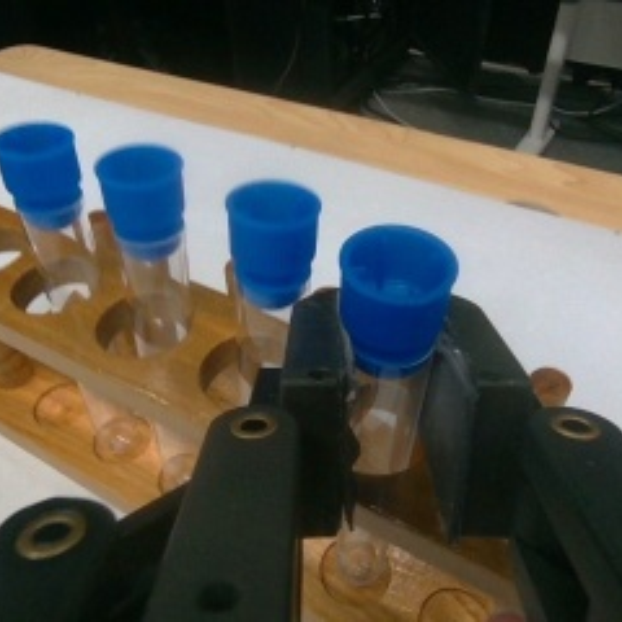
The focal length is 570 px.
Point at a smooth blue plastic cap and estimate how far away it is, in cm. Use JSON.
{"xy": [29, 146], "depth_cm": 11.9}
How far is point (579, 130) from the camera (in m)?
1.705
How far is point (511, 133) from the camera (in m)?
1.717
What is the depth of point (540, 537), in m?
0.069
